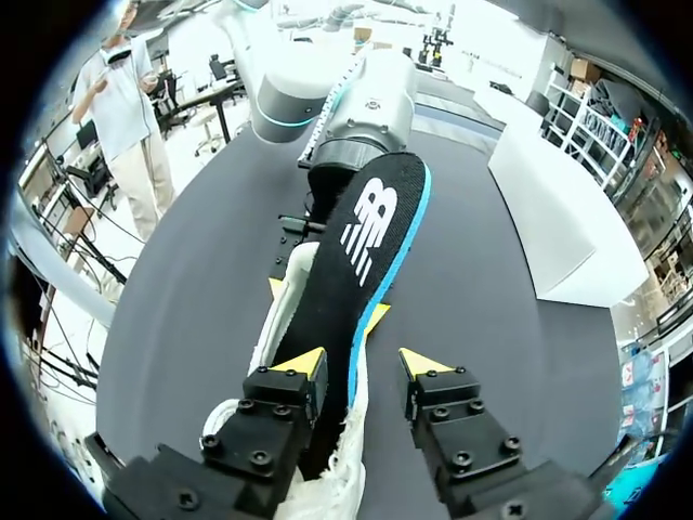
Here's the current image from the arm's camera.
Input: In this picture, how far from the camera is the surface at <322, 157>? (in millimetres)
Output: 153
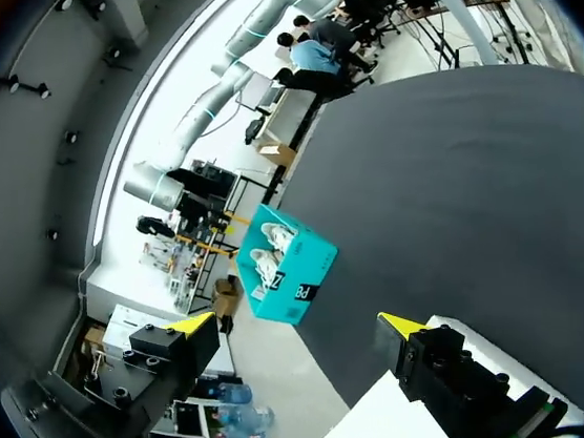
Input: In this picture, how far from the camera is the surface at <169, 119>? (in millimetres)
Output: 2744
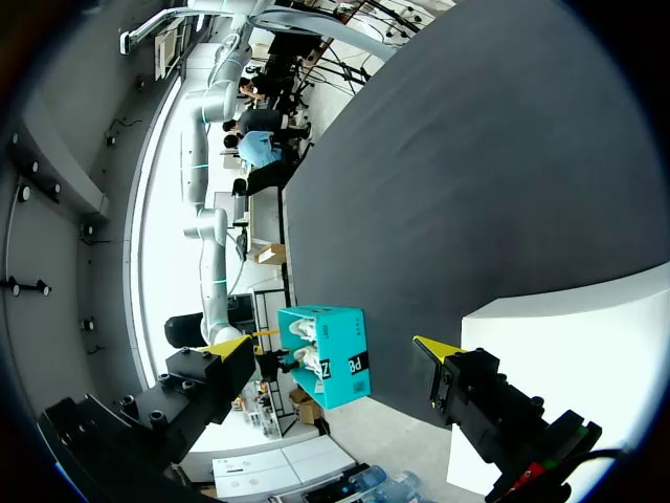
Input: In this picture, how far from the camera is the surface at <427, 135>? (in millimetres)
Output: 394
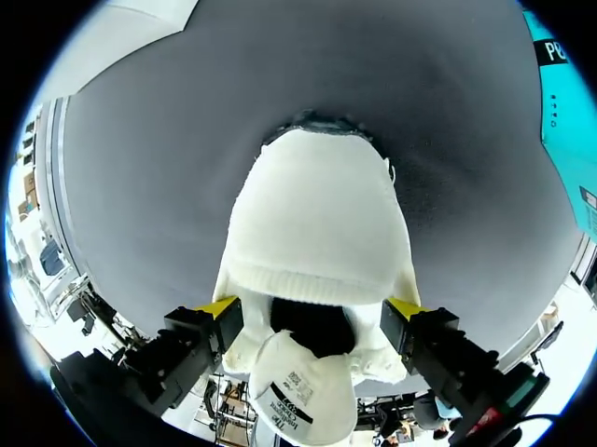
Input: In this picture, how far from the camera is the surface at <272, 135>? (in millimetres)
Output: 129
